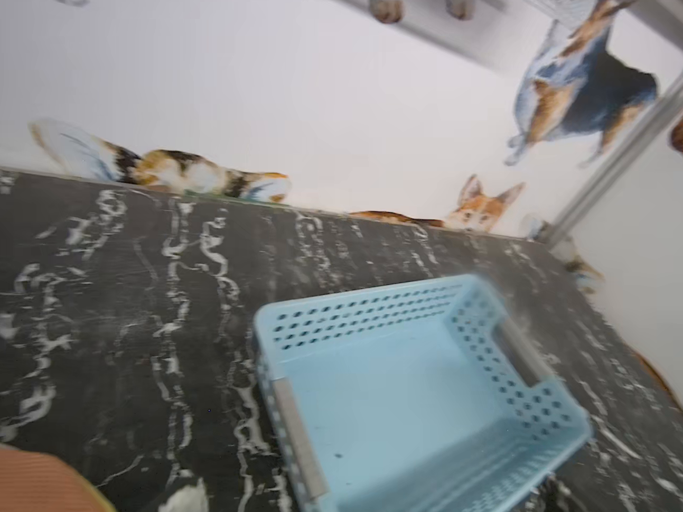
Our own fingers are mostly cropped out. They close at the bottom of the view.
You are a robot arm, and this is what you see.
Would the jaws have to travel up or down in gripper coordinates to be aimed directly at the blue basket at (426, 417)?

Down.

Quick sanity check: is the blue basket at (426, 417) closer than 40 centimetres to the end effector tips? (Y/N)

Y.

